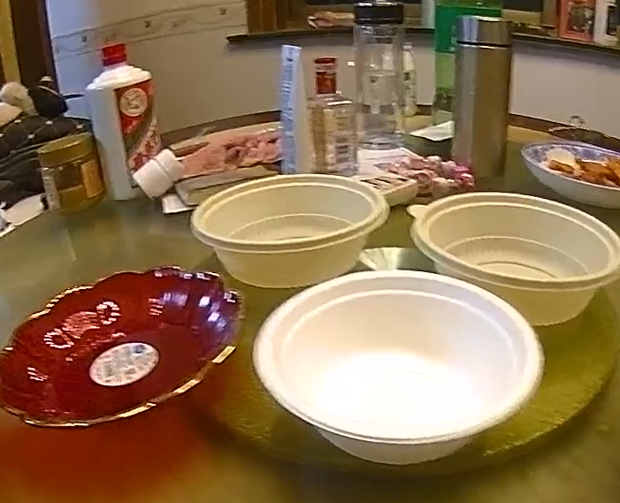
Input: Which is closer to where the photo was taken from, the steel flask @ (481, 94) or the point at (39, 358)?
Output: The point at (39, 358)
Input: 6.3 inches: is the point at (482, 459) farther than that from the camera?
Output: Yes
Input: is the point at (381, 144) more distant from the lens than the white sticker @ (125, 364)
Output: Yes
